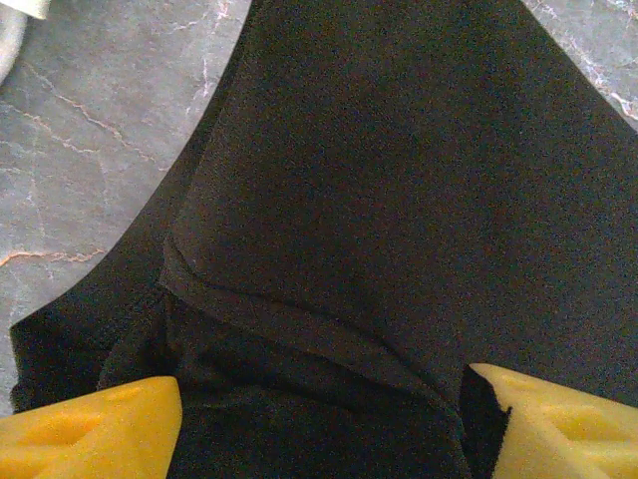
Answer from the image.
Project the fingertip-to-black cloth at [393, 205] vector onto the approach axis: how long is it?
[A] 0.07 meters
[B] 0.05 meters
[C] 0.11 meters
-> B
To grab the black cloth at [393, 205], do I steer left or right?
[A] left
[B] right
-> B
In the gripper's own frame, where vertically is the black cloth at [393, 205] compared with the gripper's line of pointing?
[A] 0.03 meters up
[B] 0.03 meters down
-> A
